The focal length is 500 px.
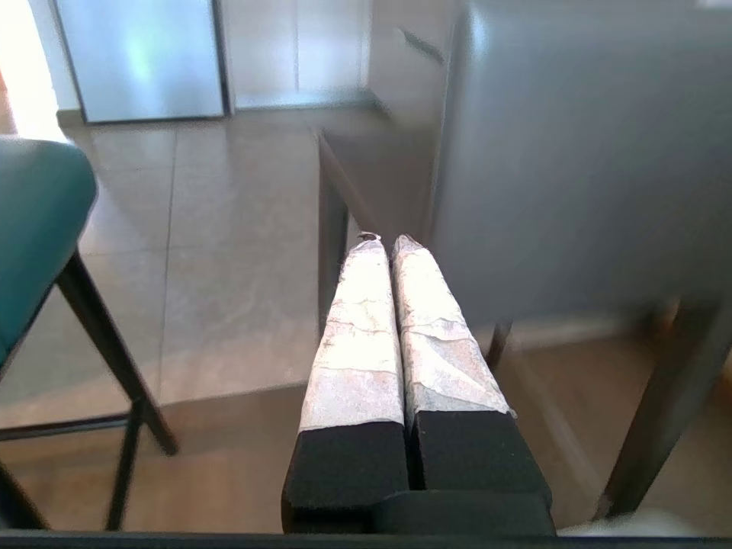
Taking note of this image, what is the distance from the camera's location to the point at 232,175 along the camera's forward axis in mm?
1871

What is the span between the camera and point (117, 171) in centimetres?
183.6

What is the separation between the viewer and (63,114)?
223.3cm

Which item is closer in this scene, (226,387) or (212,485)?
(212,485)

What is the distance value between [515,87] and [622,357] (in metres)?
1.08

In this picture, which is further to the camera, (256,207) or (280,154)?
(280,154)

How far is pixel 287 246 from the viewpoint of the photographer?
1.50m

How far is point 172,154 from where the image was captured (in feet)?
6.54

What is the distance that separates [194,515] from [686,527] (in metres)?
0.85

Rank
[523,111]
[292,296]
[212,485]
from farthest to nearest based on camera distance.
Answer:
[292,296] > [212,485] > [523,111]

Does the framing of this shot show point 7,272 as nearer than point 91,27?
Yes

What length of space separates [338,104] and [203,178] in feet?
3.31

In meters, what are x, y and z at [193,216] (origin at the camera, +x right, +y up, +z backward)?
(-0.569, 0.189, -1.612)

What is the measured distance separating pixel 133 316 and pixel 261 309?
1.032 feet

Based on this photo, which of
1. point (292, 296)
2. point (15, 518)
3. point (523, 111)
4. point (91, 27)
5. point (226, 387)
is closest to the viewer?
point (523, 111)

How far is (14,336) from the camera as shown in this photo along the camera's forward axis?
14.28 inches

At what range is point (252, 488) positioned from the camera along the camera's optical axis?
866 millimetres

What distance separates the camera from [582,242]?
0.41 meters

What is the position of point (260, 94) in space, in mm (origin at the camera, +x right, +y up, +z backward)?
(-522, 888, -2433)

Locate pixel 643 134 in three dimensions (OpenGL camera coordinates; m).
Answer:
(0.196, 0.099, -0.358)

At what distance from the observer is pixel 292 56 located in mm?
2378

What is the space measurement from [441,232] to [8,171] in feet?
1.34

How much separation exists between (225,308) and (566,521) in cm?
87.8
